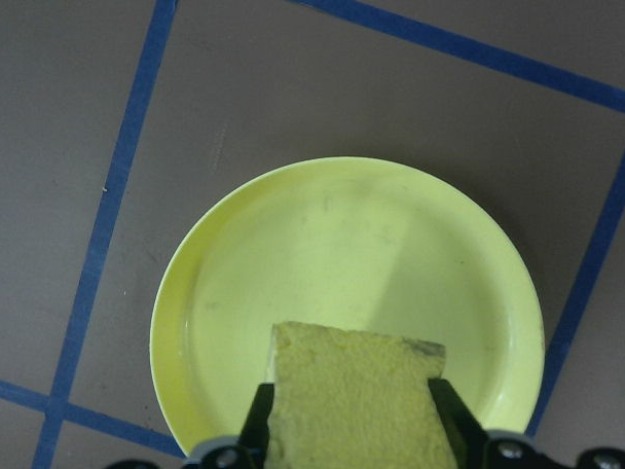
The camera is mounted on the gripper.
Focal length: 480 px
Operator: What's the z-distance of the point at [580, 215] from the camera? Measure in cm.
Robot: 22.9
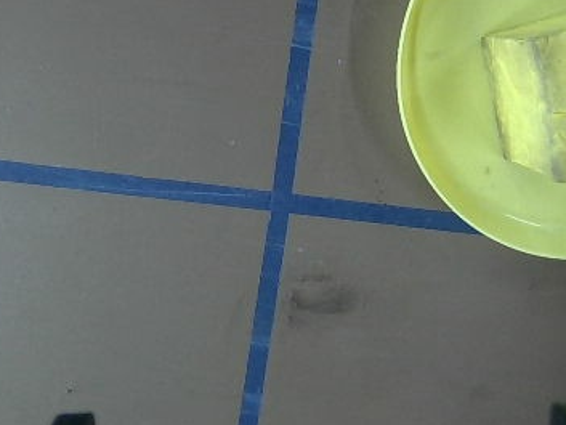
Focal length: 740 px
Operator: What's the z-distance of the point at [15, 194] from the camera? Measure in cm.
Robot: 35.3
